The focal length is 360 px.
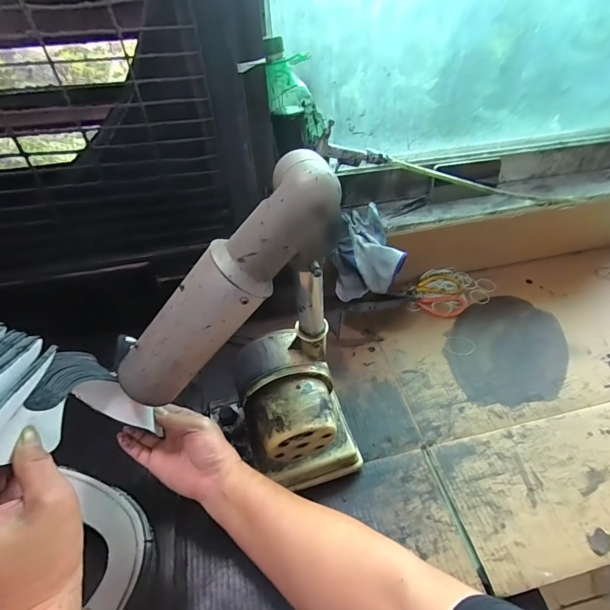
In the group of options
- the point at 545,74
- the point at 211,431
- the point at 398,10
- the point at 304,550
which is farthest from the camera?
the point at 545,74

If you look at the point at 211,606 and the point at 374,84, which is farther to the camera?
the point at 374,84

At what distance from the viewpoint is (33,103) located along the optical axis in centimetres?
45.9

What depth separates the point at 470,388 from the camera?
25.50 inches

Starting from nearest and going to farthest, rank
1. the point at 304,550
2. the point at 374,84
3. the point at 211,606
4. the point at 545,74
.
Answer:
the point at 304,550
the point at 211,606
the point at 374,84
the point at 545,74

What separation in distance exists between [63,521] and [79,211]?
0.483 m

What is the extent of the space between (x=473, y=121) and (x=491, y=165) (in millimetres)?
101

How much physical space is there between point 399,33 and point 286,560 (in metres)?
0.754

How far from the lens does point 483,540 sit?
0.493 metres

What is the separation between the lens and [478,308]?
0.792m

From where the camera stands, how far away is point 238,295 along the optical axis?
0.958 ft

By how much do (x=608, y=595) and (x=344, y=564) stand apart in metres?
1.177

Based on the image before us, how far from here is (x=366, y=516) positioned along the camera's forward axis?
1.700 ft

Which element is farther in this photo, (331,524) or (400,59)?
(400,59)

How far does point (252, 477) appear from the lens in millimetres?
392

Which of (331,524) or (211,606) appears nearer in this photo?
(331,524)

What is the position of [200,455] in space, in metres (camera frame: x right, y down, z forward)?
(-0.111, 0.160, 0.386)

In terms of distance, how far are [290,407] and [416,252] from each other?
2.356 feet

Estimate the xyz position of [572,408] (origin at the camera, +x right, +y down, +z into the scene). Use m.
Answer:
(0.458, 0.177, 0.624)

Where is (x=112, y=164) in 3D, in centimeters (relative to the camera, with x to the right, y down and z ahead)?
(-28.0, -20.5, 53.0)

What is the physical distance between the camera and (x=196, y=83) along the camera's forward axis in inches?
18.76

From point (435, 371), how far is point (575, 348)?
11.06 inches

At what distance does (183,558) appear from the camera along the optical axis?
19.51 inches
